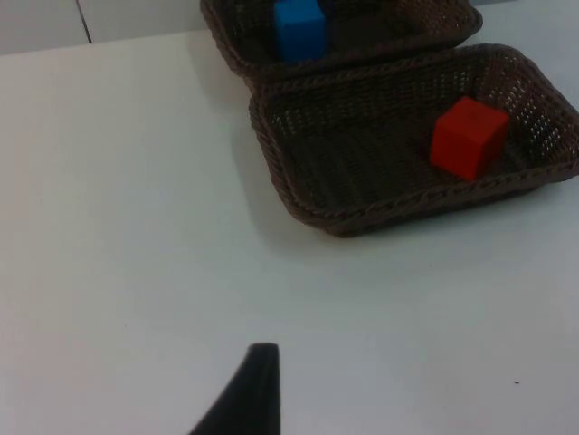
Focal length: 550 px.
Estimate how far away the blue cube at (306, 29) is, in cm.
61.9
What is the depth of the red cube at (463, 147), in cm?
50.6
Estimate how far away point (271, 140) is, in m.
0.501
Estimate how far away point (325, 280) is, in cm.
47.9
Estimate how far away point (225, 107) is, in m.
0.638
